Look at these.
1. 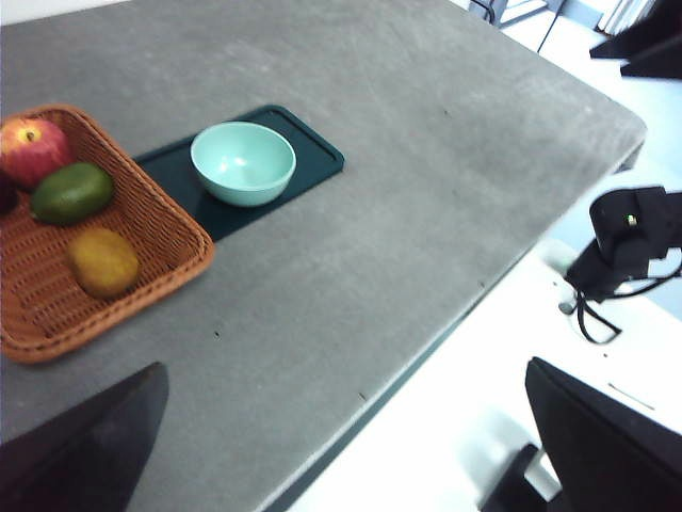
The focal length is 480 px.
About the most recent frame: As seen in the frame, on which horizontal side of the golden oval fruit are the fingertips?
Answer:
right
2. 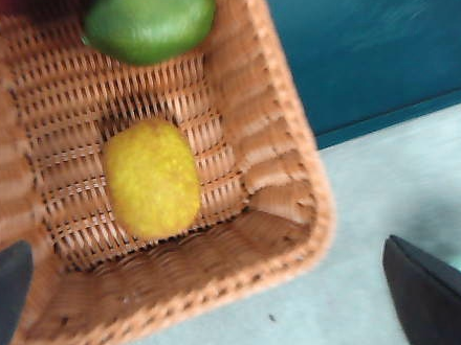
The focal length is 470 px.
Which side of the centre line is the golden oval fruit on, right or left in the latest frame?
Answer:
left
